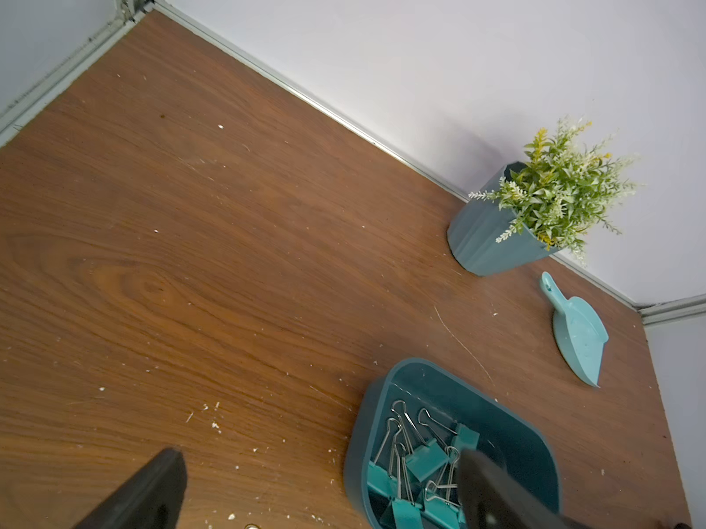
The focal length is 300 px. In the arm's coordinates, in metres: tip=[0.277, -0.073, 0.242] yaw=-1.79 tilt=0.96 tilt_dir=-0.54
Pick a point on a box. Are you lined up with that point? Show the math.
Box: at (356, 453)
Spot straight below the gripper: (220, 435)
Offset right in the image ≈ 0.126 m
Offset up in the image ≈ -0.016 m
Image right, in the arm's axes = (cos(yaw), sin(yaw)) = (cos(-1.79), sin(-1.79)) = (-0.217, -0.976)
Image up, in the arm's axes = (-sin(yaw), cos(yaw)) = (0.976, -0.217)
Move = offset right · image right + offset up · image up = 0.126 · (-0.217, -0.976) + (-0.016) · (0.976, -0.217) = (-0.043, -0.120) m
Target = tip + move = (0.277, -0.073) + (-0.043, -0.120) = (0.234, -0.193) m
Length of the move = √((-0.043)² + (-0.120)²) = 0.127 m
Lined up (within 0.02 m)? 0.127 ≥ 0.02, so no
